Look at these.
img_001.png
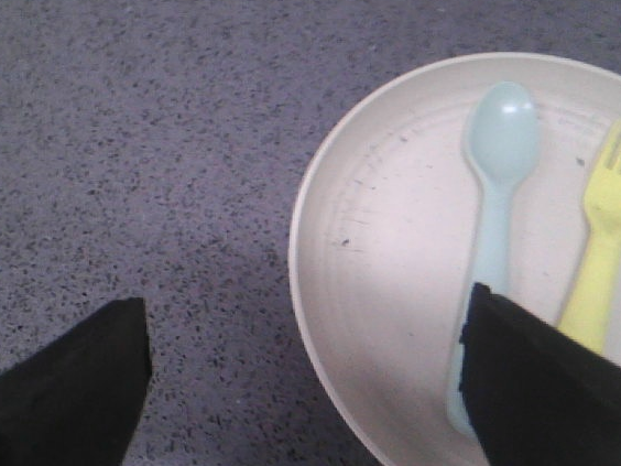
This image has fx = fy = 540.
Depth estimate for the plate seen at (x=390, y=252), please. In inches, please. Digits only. 9.7
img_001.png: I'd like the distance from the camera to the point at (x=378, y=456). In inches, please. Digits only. 7.5
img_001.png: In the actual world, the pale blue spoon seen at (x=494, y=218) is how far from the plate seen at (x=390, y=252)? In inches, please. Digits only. 1.9
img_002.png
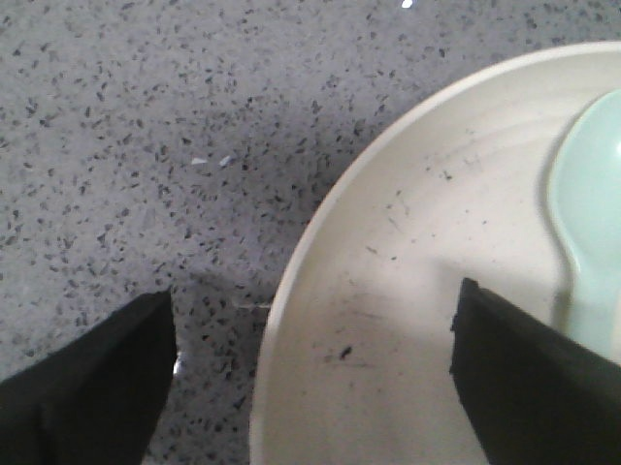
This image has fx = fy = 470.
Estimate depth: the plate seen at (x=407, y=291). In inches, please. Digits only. 5.7
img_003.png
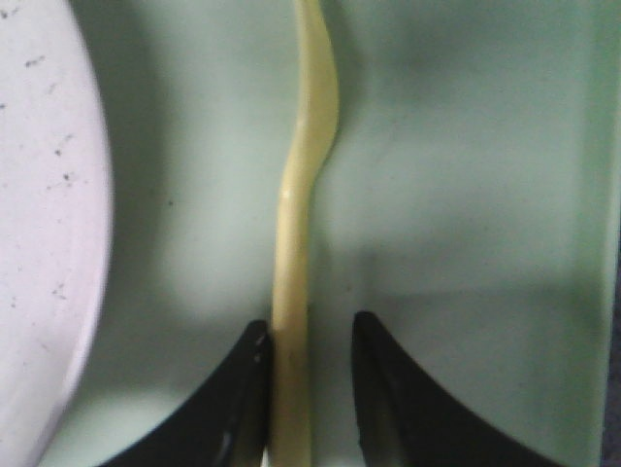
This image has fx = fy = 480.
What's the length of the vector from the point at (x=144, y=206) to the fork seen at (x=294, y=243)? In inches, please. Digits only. 1.6
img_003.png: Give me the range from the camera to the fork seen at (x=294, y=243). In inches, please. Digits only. 4.5
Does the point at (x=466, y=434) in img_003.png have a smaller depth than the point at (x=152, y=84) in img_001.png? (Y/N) Y
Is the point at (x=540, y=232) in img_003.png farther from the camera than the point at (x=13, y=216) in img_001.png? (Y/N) N
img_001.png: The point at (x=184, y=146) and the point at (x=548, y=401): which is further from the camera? point at (x=184, y=146)
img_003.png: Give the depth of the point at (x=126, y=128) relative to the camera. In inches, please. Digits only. 4.8
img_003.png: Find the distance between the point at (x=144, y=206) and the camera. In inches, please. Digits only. 4.8
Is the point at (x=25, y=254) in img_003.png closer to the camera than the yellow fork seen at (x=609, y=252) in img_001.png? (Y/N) Y
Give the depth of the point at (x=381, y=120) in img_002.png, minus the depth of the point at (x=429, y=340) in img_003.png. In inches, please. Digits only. 1.3
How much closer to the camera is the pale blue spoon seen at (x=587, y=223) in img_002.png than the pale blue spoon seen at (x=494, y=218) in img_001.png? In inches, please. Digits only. 4.1
